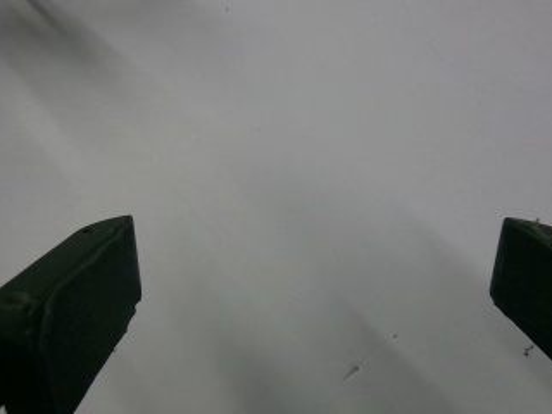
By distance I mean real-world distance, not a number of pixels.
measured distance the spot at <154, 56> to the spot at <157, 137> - 6 cm
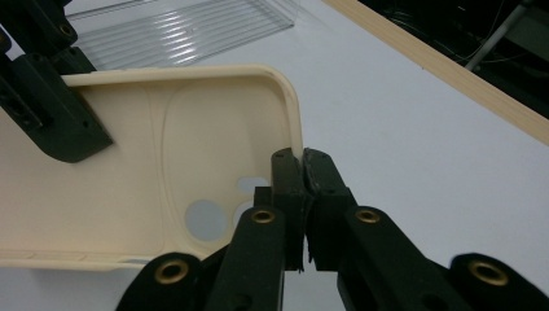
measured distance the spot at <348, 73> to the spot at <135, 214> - 27 cm
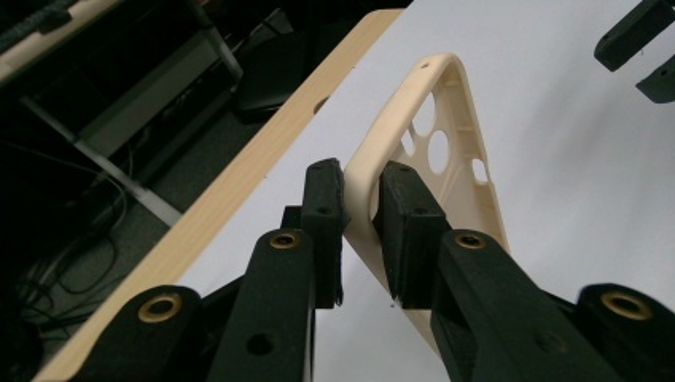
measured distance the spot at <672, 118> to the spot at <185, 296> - 38 cm
